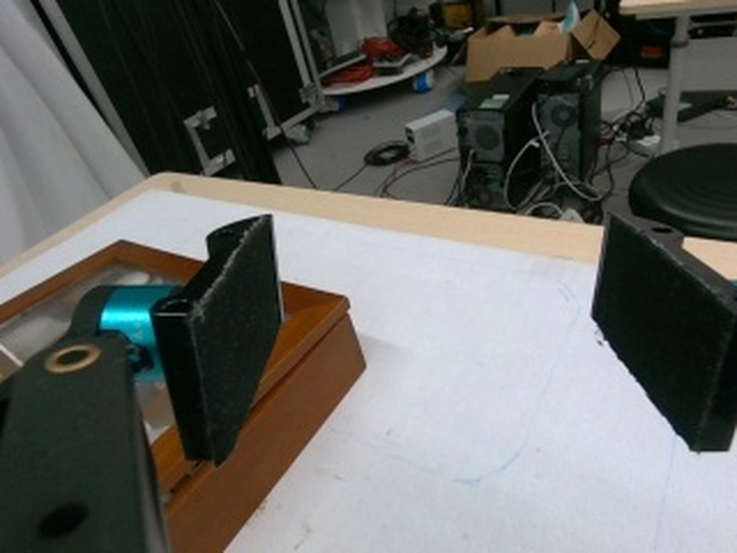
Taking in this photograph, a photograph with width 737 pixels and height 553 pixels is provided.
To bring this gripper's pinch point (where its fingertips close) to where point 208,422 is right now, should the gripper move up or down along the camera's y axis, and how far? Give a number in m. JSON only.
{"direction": "down", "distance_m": 0.018}

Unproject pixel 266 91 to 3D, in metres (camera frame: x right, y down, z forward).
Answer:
(-0.471, -0.859, 2.345)

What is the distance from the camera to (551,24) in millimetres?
2308

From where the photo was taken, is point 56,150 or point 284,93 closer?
point 56,150

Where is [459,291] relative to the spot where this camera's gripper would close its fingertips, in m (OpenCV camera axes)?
(0.055, 0.005, 0.275)

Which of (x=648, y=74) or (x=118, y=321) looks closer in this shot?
(x=118, y=321)

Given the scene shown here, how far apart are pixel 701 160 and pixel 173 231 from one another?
34.34 inches

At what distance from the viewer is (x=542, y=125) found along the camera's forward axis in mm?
1603

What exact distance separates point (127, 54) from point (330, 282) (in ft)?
5.627

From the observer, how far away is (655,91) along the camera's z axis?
2.134m

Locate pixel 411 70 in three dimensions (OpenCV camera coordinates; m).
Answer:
(0.235, -1.127, 2.719)

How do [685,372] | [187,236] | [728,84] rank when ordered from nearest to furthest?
[685,372] → [187,236] → [728,84]

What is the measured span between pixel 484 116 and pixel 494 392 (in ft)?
4.461

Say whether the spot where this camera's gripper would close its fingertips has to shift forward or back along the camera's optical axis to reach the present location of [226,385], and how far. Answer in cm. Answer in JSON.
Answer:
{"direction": "back", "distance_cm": 2.2}

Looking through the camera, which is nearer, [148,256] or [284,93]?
[148,256]

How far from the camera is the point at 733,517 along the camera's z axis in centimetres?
21.9

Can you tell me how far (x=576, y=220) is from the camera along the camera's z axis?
4.861 ft

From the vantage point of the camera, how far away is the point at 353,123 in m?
2.638

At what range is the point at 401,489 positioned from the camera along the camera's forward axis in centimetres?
27.1

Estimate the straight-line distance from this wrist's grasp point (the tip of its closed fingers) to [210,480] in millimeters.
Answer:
192

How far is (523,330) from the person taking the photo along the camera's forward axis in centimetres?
33.9

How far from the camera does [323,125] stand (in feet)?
8.909

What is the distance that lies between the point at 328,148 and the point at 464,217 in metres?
2.064

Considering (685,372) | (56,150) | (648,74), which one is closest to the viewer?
(685,372)

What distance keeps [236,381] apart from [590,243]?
1.288 ft

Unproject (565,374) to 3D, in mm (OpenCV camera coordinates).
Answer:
(122, 61, 303)

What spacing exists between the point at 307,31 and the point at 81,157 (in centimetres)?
135.0
